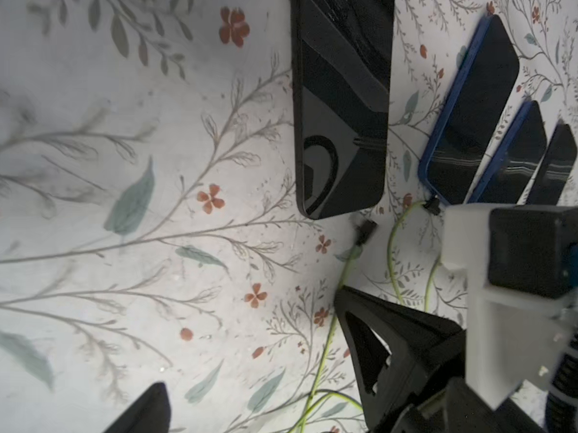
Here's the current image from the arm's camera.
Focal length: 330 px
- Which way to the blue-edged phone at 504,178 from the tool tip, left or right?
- From what I can see, right.
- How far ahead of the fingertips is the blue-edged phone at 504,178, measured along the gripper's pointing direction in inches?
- About 10.0 inches along the axis.
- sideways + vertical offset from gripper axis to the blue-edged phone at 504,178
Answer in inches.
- Shift 8.1 inches to the right and 1.4 inches down.
